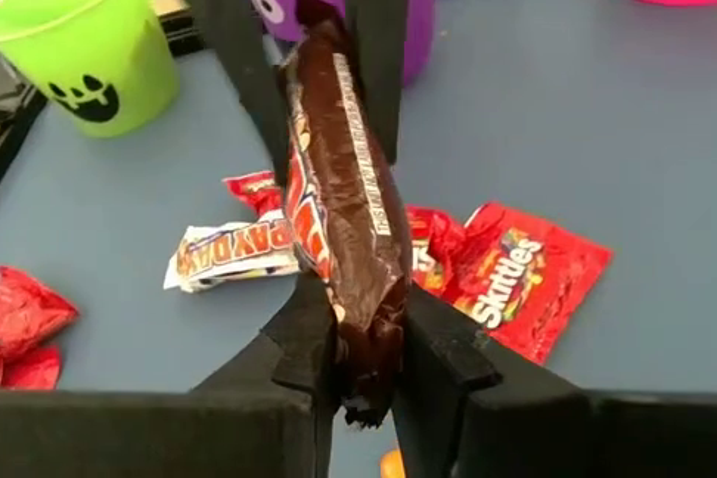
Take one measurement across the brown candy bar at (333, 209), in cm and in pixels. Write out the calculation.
Physical size ≈ 2.1 cm
Opposite edges: (291, 223), (395, 191)
Size in the image = √((395 − 291)² + (223 − 191)²) = 109 px
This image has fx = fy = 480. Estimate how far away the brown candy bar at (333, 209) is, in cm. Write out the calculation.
Distance from the camera = focal length × physical size ÷ size in the image = 480 × 2.1 ÷ 109 = 9.2 cm
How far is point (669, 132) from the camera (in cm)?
28.5
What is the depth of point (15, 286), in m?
0.320
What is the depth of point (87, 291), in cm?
32.5
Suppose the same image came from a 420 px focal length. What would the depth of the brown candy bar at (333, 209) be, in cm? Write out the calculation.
Distance from the camera = focal length × physical size ÷ size in the image = 420 × 2.1 ÷ 109 = 8.1 cm
